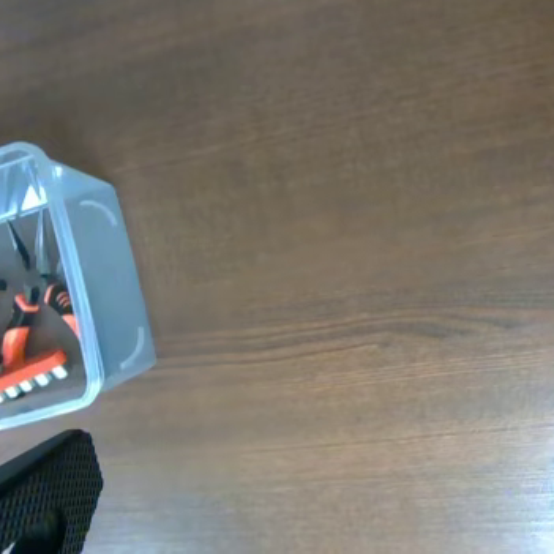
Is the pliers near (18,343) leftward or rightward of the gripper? Left
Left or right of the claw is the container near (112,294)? Left
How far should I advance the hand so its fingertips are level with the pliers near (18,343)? Approximately 11.8 inches
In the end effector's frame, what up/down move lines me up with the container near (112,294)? 4.1 inches down
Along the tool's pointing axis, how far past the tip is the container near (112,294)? Approximately 10.4 inches
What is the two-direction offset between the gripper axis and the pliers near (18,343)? 10.9 inches left; 6.7 inches down
